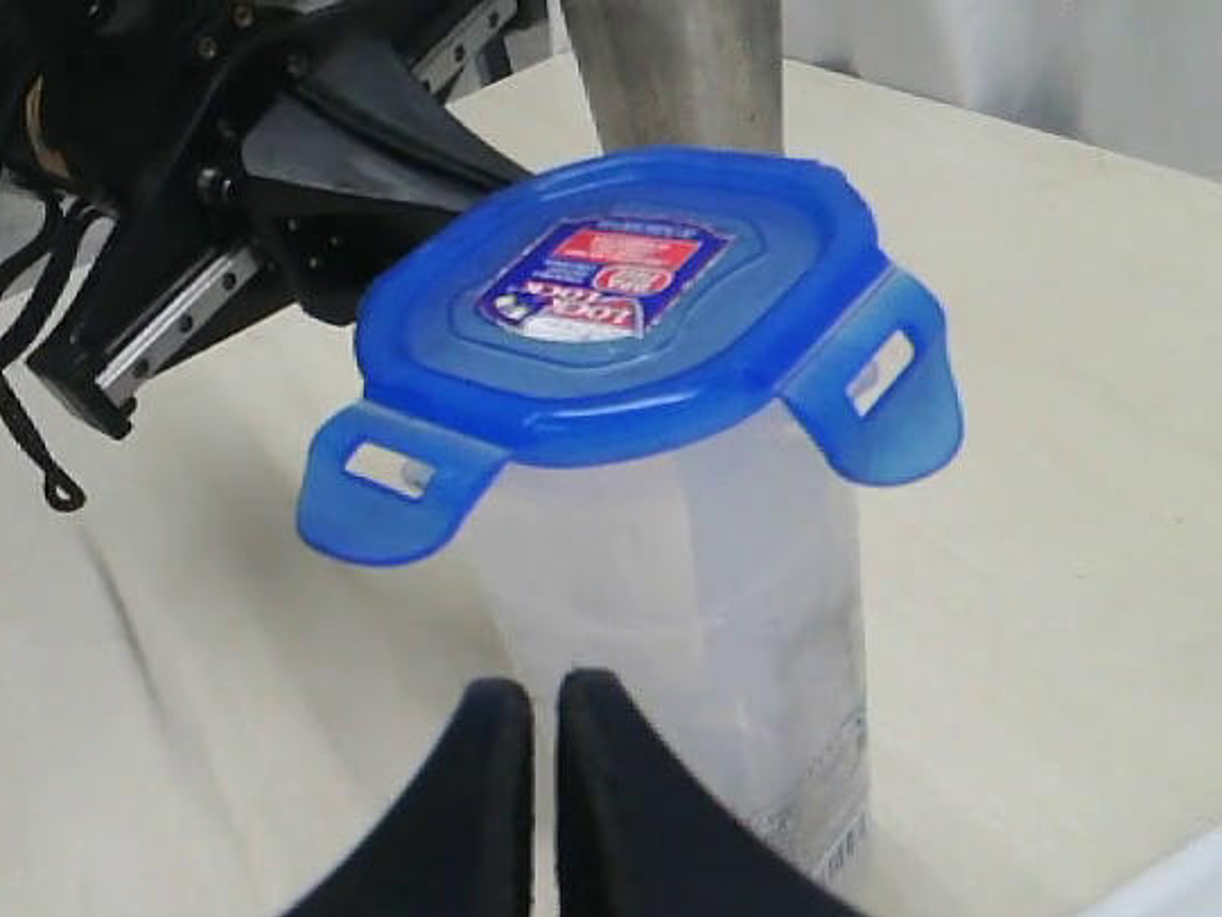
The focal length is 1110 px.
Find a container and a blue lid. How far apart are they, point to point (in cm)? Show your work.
Container: at (642, 373), depth ≈ 16.0 cm
Blue lid: at (631, 299), depth ≈ 17.9 cm
Offset in the image plane ≈ 1.4 cm
Depth offset = 17.9 - 16.0 = 1.9 cm
Straight-line distance = sqrt(offset in the image plane^2 + depth offset^2) = sqrt(1.4^2 + 1.9^2) = 2.4 cm
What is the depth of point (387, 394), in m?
0.177
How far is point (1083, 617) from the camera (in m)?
0.333
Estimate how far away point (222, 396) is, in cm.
55.7
